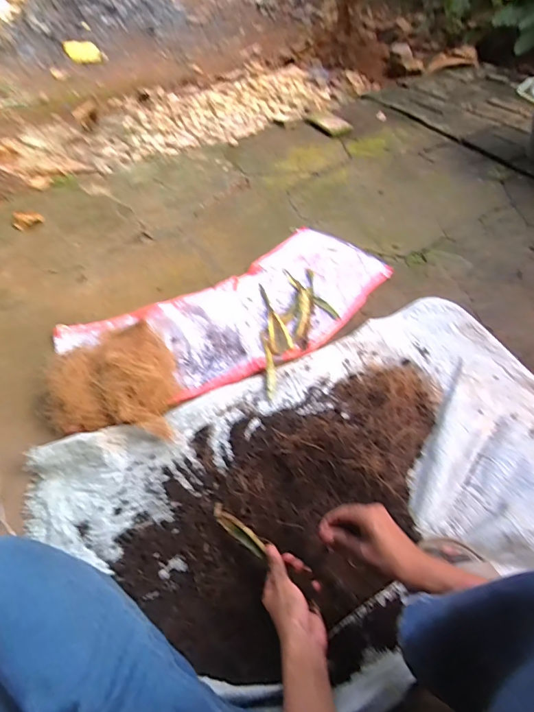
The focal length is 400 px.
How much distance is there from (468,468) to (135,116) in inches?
85.10

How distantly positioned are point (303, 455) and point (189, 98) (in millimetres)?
2153

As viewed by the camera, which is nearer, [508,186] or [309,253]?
[309,253]

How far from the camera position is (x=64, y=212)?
4.512 ft

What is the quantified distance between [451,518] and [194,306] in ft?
2.242

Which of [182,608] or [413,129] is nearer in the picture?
[182,608]

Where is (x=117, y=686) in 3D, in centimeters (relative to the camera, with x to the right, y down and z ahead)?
(-16.2, 35.8, 43.2)

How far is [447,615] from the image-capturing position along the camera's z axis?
0.299m

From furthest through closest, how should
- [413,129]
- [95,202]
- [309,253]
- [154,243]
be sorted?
1. [413,129]
2. [95,202]
3. [154,243]
4. [309,253]

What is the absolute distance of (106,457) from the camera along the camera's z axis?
2.325 ft

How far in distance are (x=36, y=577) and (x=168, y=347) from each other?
0.485m

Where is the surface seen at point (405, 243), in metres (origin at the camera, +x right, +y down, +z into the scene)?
(0.384, -0.310, 1.104)

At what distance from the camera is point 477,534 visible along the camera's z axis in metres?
0.585

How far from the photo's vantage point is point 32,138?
1906 mm

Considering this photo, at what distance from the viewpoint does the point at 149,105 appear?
2.094 meters

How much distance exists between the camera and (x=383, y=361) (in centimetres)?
82.2

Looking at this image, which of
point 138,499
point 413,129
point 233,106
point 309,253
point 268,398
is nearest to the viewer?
point 138,499

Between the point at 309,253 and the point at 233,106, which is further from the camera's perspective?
the point at 233,106

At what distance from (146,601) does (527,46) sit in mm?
2794

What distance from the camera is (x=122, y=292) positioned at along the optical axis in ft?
3.448

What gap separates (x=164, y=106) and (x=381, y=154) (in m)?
1.212

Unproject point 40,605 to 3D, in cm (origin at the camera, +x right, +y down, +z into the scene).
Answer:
(-28.9, 31.8, 50.8)

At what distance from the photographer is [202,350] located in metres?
0.886
